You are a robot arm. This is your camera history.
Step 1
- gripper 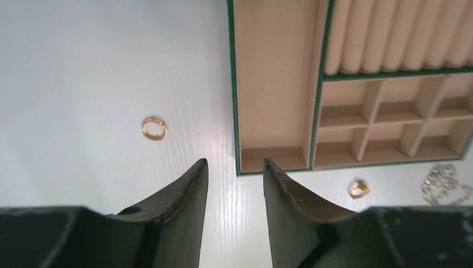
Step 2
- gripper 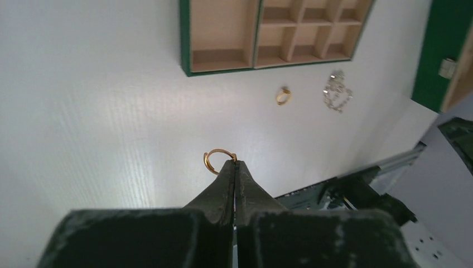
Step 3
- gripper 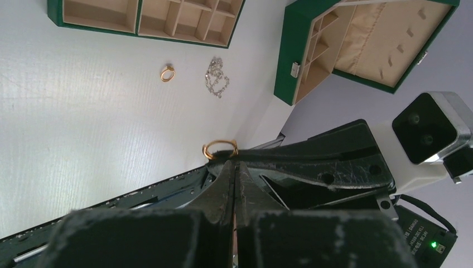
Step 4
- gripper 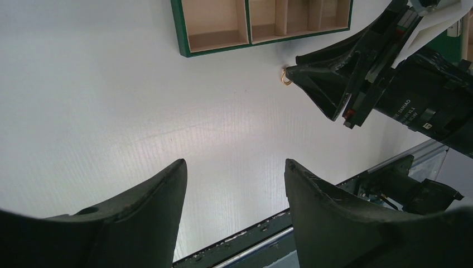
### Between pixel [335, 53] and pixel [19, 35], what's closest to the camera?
Should be pixel [19, 35].

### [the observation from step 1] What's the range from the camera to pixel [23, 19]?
6.6 in or so.

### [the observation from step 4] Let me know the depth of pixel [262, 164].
About 14.0 in.

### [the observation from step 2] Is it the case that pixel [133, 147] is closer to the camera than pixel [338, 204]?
Yes

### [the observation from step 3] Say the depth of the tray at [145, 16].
10.2 in, roughly.

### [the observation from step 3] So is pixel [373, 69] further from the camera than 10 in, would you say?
Yes

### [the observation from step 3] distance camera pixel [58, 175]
Maybe 12.0 in.

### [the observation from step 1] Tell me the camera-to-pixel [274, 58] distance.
Its depth is about 7.4 in.

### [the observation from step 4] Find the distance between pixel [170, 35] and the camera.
Around 8.9 in.

